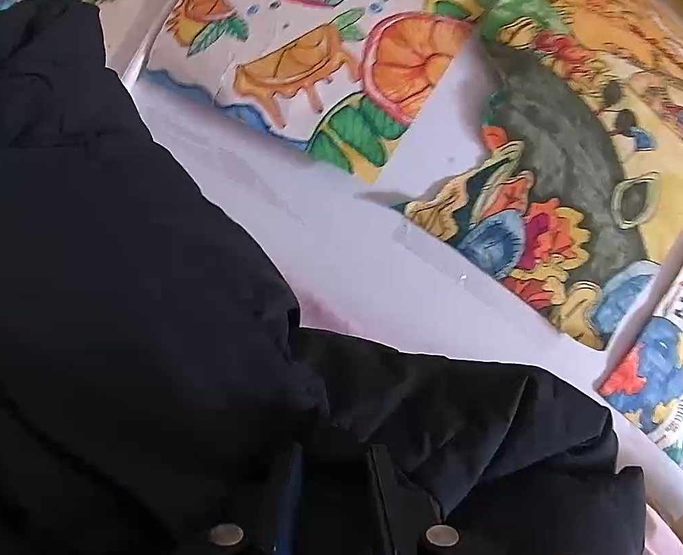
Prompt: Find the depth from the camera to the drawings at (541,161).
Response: The camera is 30.7cm from the drawings at (541,161).

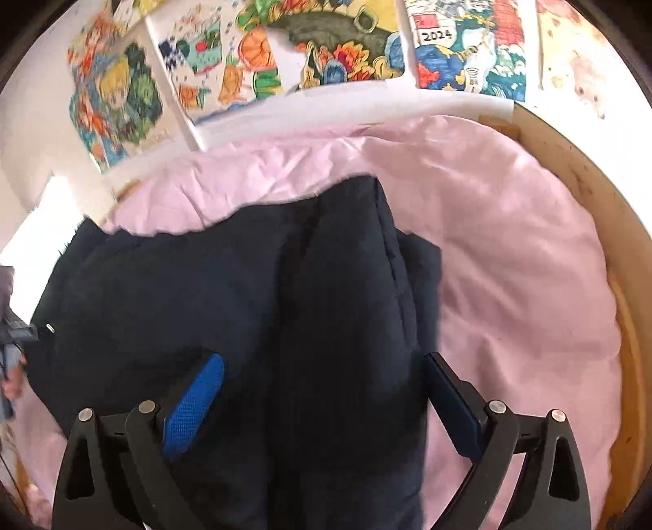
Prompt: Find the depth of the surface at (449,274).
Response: The camera is 20.8cm from the surface at (449,274).

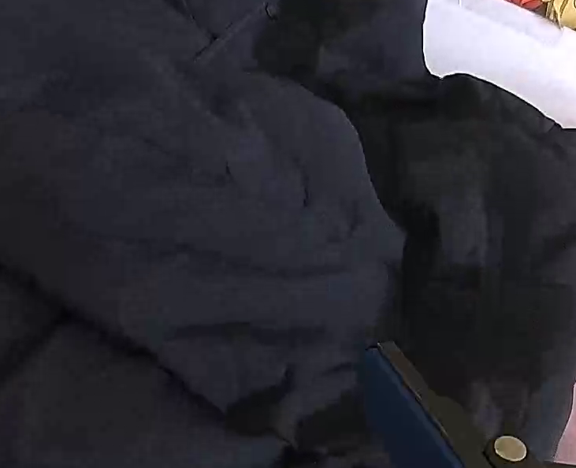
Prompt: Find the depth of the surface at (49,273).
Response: The camera is 18.0cm from the surface at (49,273).

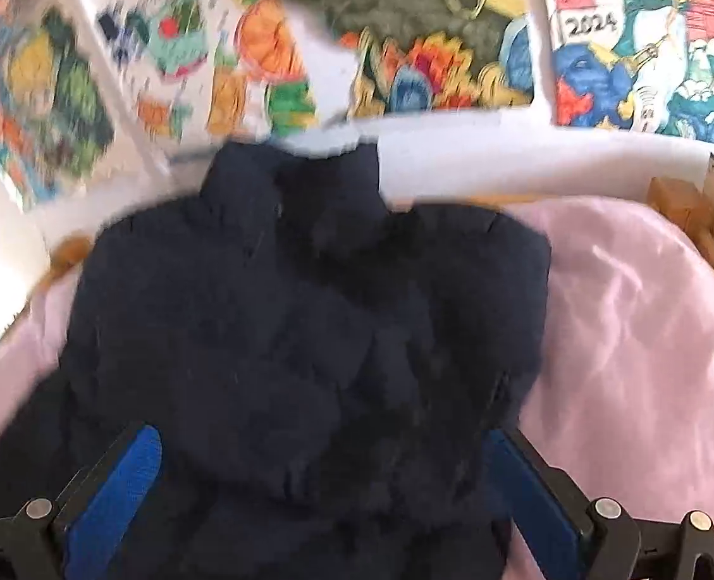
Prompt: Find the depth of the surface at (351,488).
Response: The camera is 22.0cm from the surface at (351,488).

